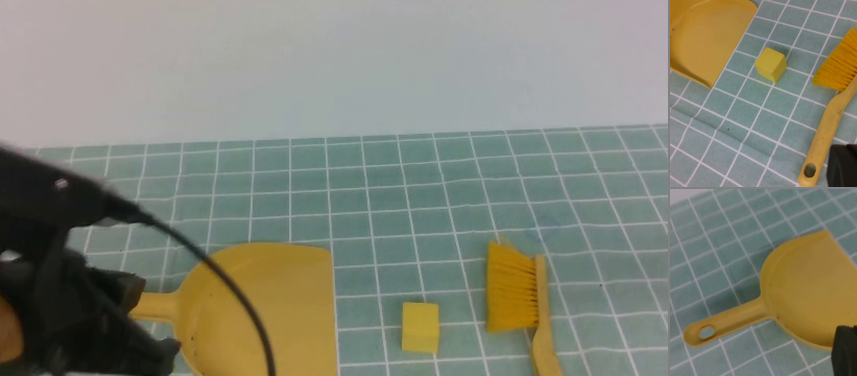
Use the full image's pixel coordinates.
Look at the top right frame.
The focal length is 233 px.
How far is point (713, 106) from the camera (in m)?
0.384
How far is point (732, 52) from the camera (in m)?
0.415
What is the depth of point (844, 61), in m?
0.352
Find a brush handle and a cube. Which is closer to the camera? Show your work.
Brush handle: pixel (827, 128), depth ≈ 31.5 cm
Cube: pixel (771, 64), depth ≈ 35.0 cm
Compare the depths: 31.5 < 35.0
Closer to the camera: brush handle
